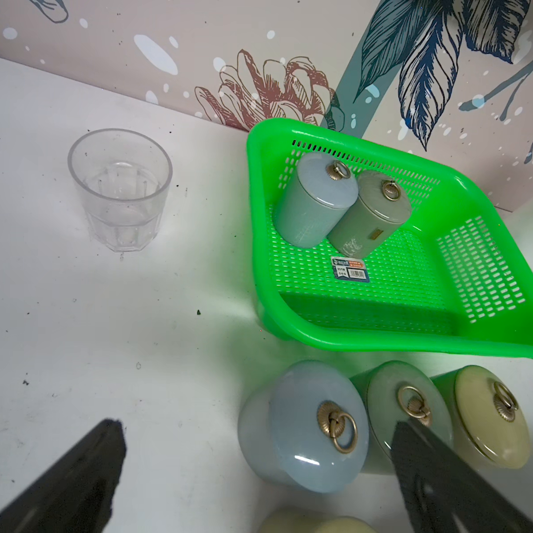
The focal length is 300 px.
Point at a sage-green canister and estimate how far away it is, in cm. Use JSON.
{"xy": [379, 212], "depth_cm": 33.6}
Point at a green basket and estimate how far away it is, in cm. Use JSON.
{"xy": [450, 295], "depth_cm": 43.1}
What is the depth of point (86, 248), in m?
0.303
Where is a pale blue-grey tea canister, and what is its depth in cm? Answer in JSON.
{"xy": [320, 195], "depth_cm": 31.8}
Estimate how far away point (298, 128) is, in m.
0.356
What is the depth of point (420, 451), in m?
0.082
